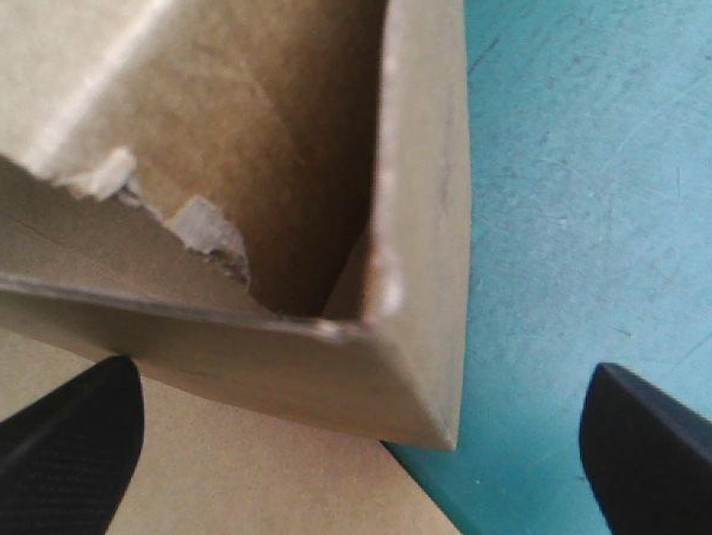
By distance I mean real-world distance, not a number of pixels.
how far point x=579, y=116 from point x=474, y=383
0.121 metres
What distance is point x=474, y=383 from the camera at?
0.231 metres
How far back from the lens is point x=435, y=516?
0.221 metres
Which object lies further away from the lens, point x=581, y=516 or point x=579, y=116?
Point x=579, y=116
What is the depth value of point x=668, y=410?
0.099 metres
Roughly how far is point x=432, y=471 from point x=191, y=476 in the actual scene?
0.097 metres
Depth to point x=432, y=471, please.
0.226 metres
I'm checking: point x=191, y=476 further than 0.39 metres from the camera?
No
